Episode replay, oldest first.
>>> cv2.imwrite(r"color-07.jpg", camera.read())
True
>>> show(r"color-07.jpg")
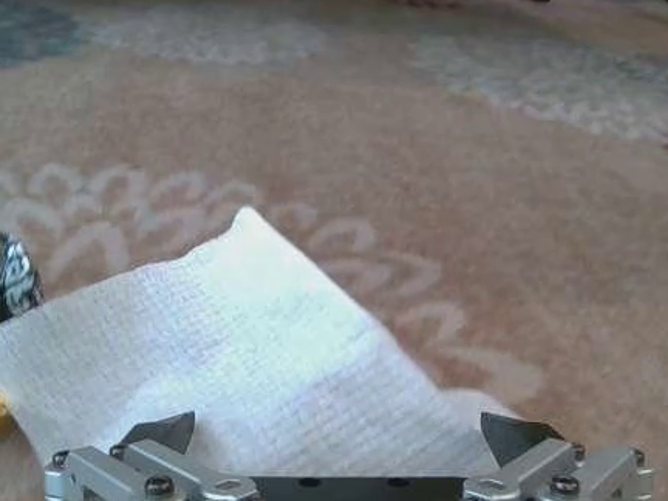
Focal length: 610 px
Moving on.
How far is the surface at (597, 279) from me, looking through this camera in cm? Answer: 39.1
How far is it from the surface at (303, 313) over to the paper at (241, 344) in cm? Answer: 2.6
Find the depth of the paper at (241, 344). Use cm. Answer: 22.5
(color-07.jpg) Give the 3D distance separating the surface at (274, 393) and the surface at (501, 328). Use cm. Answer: 17.3
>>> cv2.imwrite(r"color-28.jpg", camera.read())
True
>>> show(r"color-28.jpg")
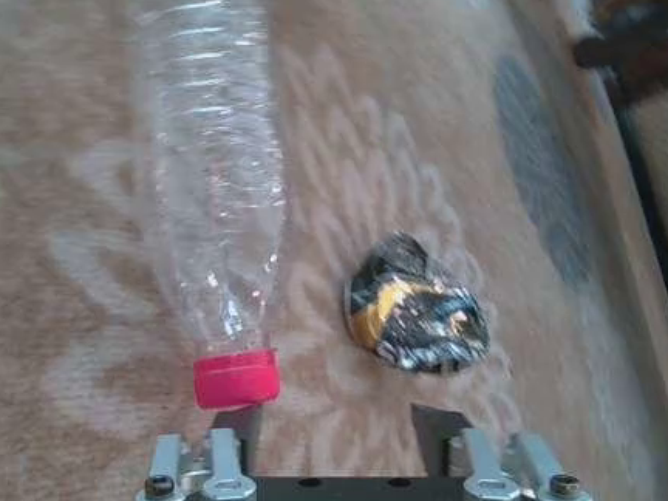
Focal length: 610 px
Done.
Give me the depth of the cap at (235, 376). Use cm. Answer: 21.0
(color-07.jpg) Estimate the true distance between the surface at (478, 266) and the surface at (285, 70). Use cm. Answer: 41.2
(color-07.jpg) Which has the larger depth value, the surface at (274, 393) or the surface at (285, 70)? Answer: surface at (285, 70)
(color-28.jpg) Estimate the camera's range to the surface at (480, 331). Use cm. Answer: 37.8
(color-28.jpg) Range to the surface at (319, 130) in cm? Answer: 39.4
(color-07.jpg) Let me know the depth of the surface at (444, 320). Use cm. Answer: 33.2
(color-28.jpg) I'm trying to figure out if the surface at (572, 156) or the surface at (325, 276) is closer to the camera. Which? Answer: surface at (325, 276)
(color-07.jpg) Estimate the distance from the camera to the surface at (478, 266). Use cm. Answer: 38.5
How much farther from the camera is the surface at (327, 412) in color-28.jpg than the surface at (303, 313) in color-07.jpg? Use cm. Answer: 8.4
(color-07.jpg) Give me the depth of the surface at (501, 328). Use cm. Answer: 33.3
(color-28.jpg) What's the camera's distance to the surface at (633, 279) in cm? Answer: 132.3
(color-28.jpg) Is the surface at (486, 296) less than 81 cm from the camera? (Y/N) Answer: Y
